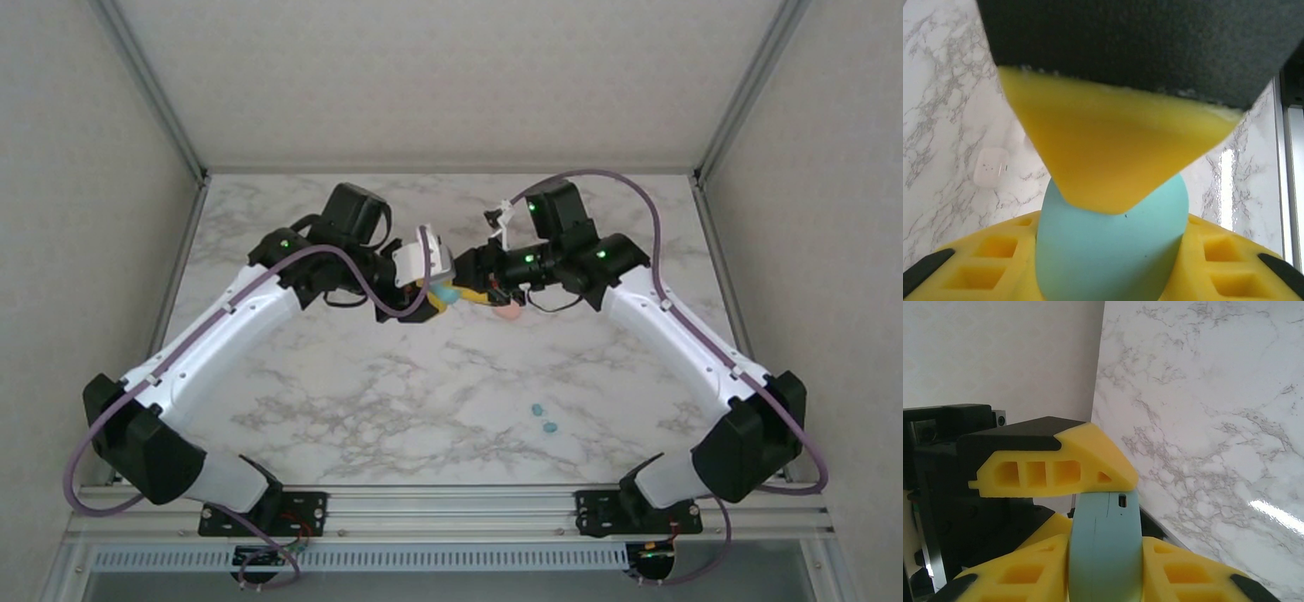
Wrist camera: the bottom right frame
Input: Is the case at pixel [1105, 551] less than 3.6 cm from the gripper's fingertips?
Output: Yep.
